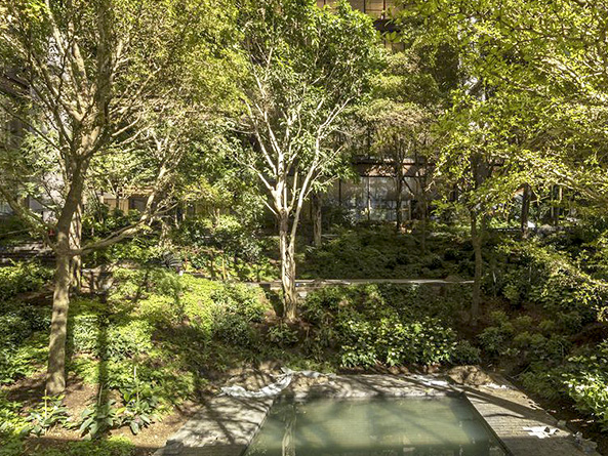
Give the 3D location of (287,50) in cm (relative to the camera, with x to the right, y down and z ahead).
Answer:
(-22, -491, 1213)

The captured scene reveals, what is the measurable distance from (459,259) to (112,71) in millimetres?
13679

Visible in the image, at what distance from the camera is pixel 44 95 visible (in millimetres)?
8892

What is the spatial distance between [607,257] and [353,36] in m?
9.58

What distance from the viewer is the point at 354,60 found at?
12.7 meters

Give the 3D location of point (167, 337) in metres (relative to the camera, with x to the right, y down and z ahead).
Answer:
(-3.29, 2.89, 11.12)

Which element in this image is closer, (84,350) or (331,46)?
(84,350)

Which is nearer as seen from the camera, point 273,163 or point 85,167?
point 85,167

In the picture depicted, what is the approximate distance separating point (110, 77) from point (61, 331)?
184 inches

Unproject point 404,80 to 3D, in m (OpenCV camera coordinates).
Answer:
(3.50, -4.79, 13.37)

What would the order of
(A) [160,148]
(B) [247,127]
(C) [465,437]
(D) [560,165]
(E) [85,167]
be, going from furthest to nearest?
(B) [247,127] > (A) [160,148] > (E) [85,167] > (C) [465,437] > (D) [560,165]

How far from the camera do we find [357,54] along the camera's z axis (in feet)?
41.8

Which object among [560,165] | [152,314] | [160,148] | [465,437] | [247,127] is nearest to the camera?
[560,165]

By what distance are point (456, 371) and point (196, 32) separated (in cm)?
947

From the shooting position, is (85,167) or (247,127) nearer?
(85,167)

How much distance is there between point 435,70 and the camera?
42.6ft

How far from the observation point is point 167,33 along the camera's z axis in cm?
801

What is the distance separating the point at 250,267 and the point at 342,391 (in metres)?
7.57

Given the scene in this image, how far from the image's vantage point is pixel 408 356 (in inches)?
419

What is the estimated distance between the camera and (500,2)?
3154mm

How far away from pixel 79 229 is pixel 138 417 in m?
6.20

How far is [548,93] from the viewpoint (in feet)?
11.6

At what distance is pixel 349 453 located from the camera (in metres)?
6.80
